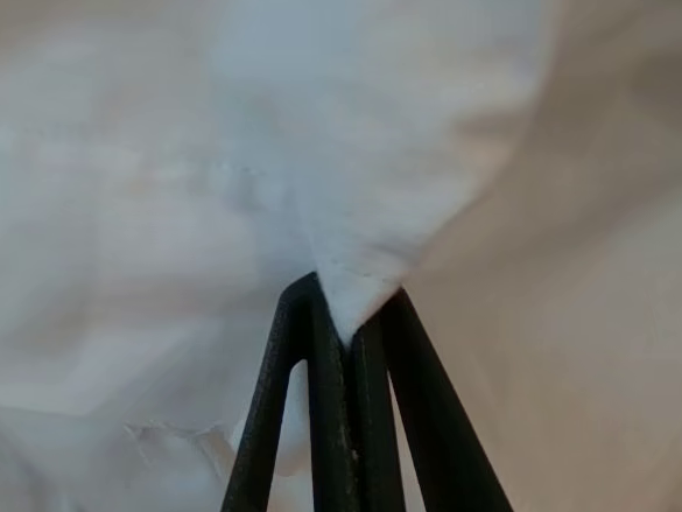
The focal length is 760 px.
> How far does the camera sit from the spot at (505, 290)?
The spot at (505, 290) sits about 14.0 cm away.
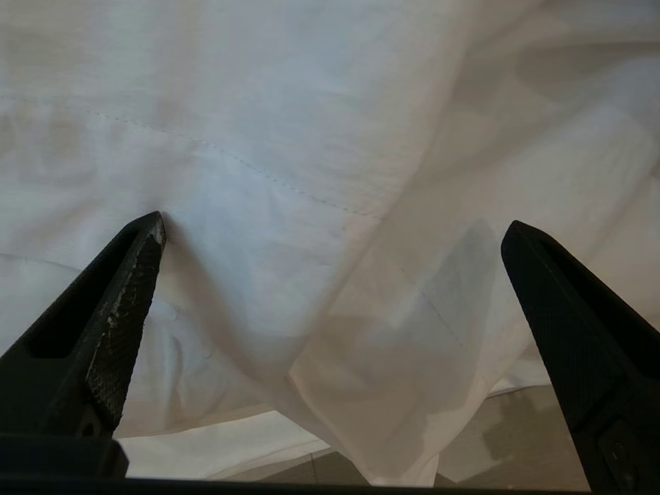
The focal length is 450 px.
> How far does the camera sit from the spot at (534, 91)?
The spot at (534, 91) sits about 14.0 cm away.
